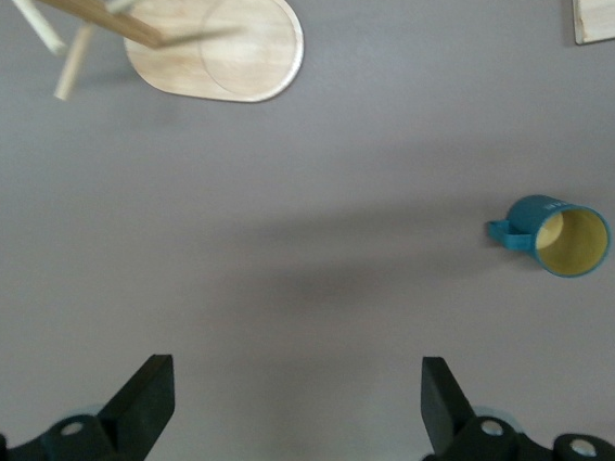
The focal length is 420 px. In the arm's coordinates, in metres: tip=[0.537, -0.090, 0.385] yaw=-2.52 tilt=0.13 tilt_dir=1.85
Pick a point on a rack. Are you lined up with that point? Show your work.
Rack: at (219, 40)
Where the gripper would land: (330, 189)
Offset right in the image ≈ -0.132 m
Offset up in the image ≈ 0.185 m
Image right, in the arm's axes = (cos(yaw), sin(yaw)) = (cos(-2.52), sin(-2.52)) = (-0.813, -0.582)
Image up, in the arm's axes = (-sin(yaw), cos(yaw)) = (0.582, -0.813)
Move = offset right · image right + offset up · image up = -0.132 · (-0.813, -0.582) + 0.185 · (0.582, -0.813) = (0.215, -0.074) m
Goal = tip + move = (0.537, -0.090) + (0.215, -0.074) = (0.752, -0.164) m
Distance to move = √(0.215² + (-0.074)²) = 0.227 m
Lined up (within 0.02 m)? 0.227 ≥ 0.02, so no
